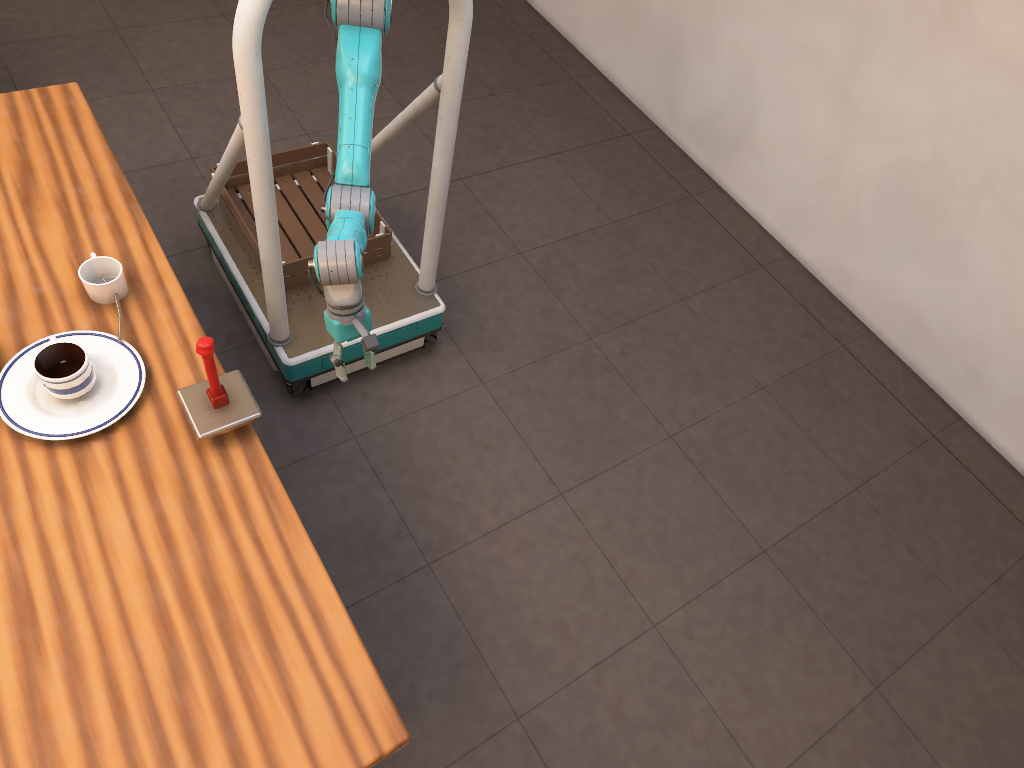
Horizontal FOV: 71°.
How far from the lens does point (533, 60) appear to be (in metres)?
3.910

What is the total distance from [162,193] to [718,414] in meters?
2.324

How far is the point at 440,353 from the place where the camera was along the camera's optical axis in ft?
8.665

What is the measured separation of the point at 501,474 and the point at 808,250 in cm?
186.2

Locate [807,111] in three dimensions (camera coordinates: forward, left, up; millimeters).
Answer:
(3029, -1239, 1142)

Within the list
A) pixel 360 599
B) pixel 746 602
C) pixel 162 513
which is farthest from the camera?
pixel 746 602

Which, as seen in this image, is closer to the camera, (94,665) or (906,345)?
(94,665)

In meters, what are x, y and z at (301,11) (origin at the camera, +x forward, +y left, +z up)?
(3.772, 1.099, 1.944)

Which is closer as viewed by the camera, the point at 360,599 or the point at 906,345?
the point at 360,599

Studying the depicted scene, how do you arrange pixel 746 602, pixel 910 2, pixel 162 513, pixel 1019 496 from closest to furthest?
pixel 162 513 → pixel 746 602 → pixel 910 2 → pixel 1019 496

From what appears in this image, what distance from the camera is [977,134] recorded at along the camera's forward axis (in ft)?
8.280

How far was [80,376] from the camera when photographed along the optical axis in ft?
4.588

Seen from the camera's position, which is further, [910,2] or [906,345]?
[906,345]

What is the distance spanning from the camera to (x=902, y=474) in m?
2.710

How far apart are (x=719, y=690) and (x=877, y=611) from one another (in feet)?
2.144

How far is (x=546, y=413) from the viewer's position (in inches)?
101.29

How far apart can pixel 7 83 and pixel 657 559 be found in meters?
3.259

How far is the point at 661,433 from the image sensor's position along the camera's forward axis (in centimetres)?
261.5

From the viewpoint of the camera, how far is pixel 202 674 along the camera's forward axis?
1210mm

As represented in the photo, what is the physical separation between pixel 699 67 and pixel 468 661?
9.324 feet

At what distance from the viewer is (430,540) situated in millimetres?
2217

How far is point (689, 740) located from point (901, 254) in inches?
81.15

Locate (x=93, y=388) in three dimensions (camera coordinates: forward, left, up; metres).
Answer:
(1.472, 0.853, -0.009)
